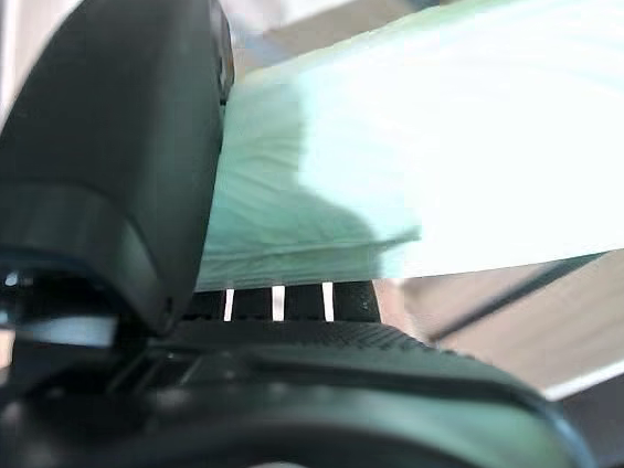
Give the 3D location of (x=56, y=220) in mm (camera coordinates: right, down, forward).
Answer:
(-37, -2, 44)

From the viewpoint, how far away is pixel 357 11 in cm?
19.2

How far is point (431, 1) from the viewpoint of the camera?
18.8cm

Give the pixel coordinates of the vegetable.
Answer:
(443, 126)

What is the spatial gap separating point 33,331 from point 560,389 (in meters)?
0.247

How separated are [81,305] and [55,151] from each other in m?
0.025

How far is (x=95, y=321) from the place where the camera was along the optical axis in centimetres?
5.1

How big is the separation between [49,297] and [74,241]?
1.3cm

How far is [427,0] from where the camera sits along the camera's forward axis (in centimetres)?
18.7

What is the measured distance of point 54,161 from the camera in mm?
47

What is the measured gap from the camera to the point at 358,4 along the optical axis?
19.1cm

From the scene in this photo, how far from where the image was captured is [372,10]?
0.628ft

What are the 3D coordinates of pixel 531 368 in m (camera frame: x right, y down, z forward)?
(0.128, 0.079, 0.215)

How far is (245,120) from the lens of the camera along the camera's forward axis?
0.295 feet
